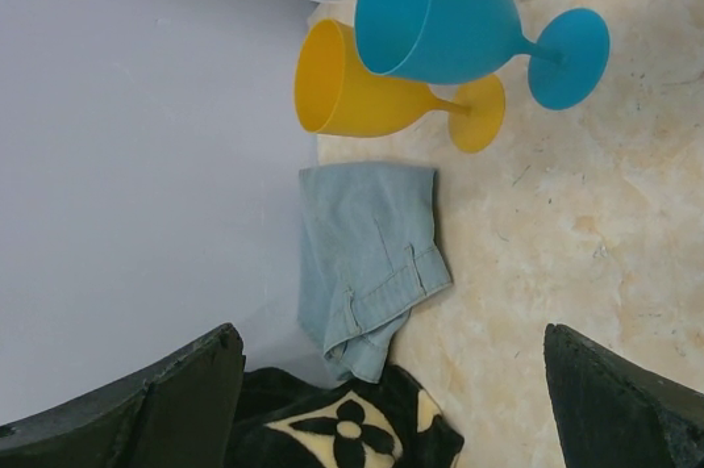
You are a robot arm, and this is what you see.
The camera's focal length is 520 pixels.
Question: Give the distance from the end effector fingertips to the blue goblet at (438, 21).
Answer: 20.8 centimeters

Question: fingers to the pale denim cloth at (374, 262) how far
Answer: 43.3 centimeters

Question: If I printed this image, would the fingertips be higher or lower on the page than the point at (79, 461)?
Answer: higher

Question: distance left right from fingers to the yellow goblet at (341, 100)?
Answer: left by 3.8 centimeters

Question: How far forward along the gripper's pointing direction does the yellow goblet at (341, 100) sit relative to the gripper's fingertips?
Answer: 24.5 centimeters

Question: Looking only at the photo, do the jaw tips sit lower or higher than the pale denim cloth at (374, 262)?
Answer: lower

